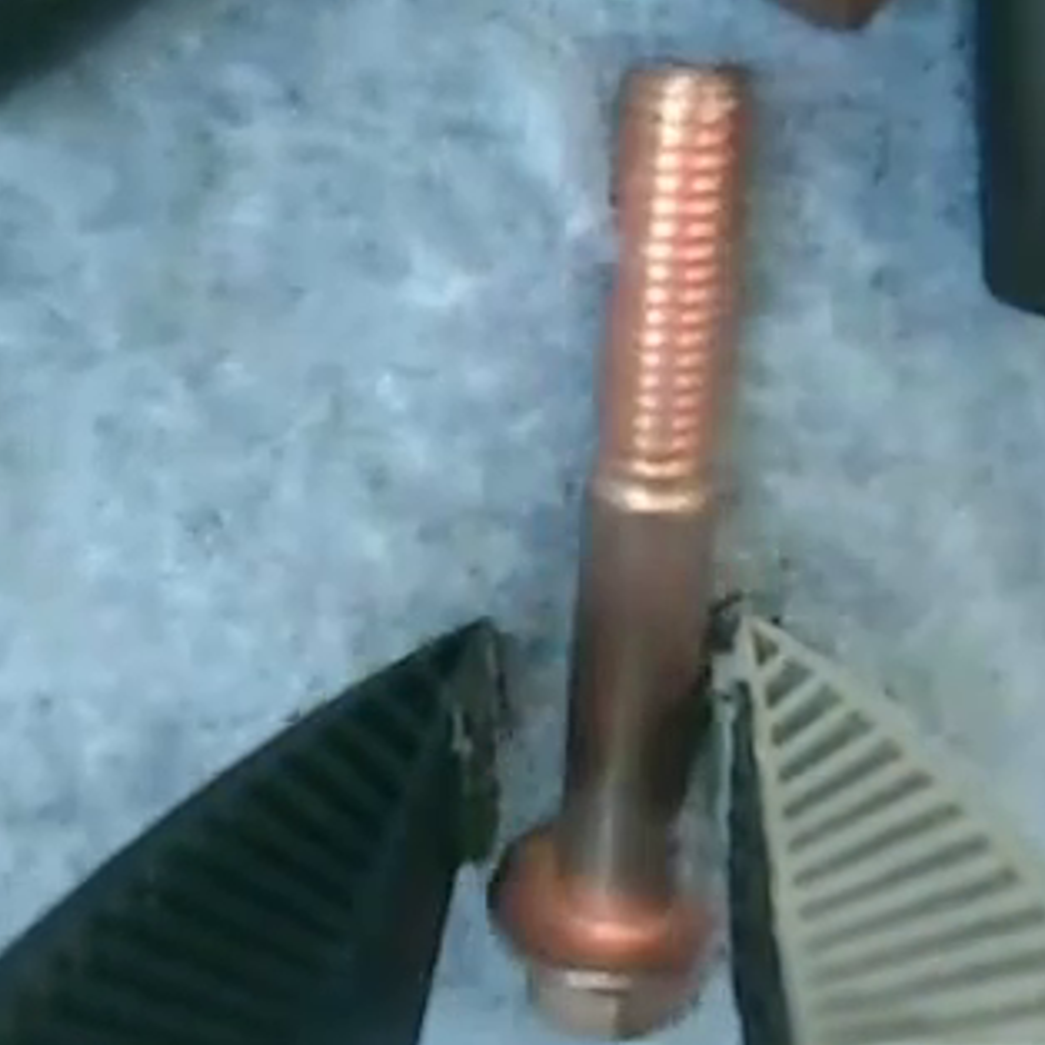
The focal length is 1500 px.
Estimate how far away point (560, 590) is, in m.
0.115
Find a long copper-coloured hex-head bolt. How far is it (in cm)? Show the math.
Pixel: (600, 910)
Endpoints: (596, 1033), (643, 69)
Span in pixels = √((643 − 596)² + (1033 − 69)²) = 965 px
Actual span ≈ 7.1 cm
Depth = focal length × actual span / span in pixels = 1500 × 7.1 / 965 = 11.0 cm
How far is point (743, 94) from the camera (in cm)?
9.9
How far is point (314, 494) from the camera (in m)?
0.108
